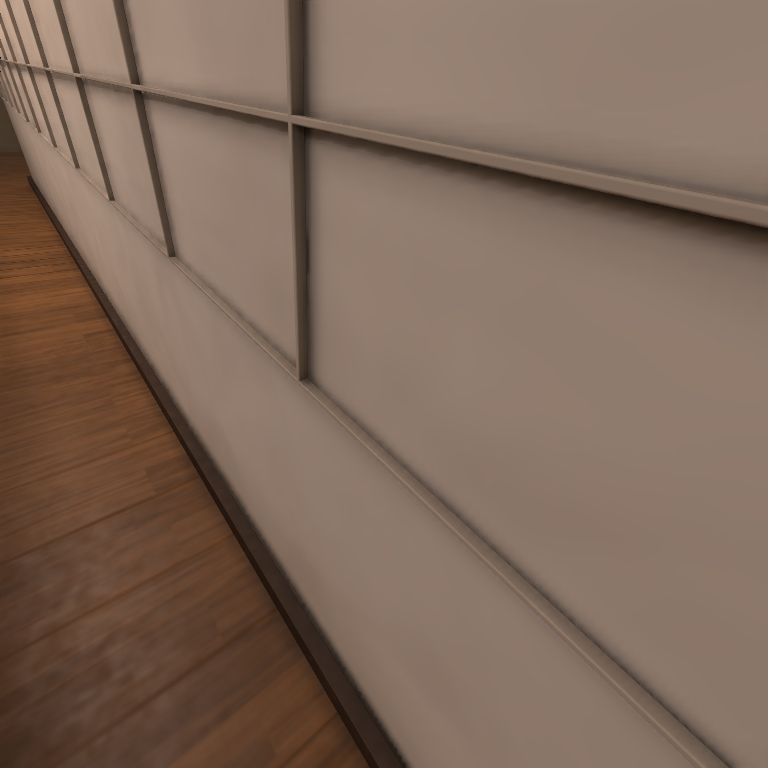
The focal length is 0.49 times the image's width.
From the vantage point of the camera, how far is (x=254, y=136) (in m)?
0.49

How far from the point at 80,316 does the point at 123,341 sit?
541mm

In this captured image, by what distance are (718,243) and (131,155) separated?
121.4 cm

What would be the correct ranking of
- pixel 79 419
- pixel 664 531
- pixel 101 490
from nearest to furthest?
1. pixel 664 531
2. pixel 101 490
3. pixel 79 419

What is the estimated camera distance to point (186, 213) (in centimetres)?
79.0

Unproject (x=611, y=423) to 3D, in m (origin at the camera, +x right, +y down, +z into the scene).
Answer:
(0.152, 0.026, 0.262)

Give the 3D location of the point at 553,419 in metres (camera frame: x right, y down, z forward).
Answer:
(0.128, 0.027, 0.295)

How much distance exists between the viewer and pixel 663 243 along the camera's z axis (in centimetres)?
21.0

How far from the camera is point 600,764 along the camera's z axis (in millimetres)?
374

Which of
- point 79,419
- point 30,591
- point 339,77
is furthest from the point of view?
point 79,419

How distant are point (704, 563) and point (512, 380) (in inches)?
6.51

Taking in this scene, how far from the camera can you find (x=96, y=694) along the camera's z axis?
93.2 centimetres

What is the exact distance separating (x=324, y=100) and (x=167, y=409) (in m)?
1.55

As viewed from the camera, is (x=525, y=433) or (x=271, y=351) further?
(x=271, y=351)

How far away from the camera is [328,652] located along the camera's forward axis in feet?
3.19

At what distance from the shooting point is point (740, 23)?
0.543 feet

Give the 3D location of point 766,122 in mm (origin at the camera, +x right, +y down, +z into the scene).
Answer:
(165, -113, 169)

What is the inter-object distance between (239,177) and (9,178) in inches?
255.42

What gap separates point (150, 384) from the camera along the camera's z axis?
1749mm

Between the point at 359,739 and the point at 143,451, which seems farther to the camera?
the point at 143,451

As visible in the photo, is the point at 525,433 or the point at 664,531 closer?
the point at 664,531

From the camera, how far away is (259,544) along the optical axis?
118.5 centimetres

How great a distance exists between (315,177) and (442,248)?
19.5cm
